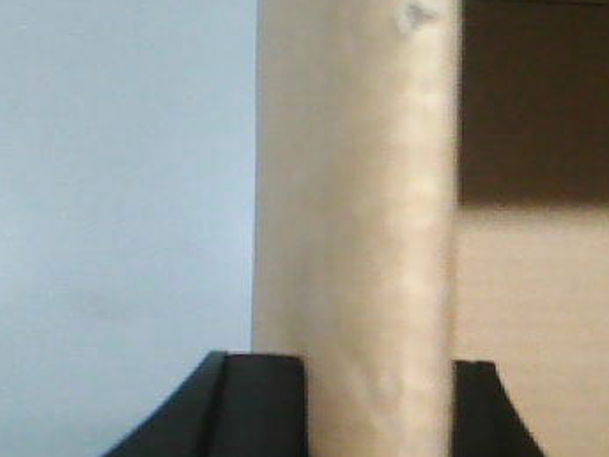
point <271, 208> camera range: 6.4 inches
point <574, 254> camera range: 12.7 inches
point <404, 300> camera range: 3.4 inches
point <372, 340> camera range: 3.5 inches
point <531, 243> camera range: 12.6 inches
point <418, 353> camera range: 3.4 inches
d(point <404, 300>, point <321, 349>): 0.7 inches
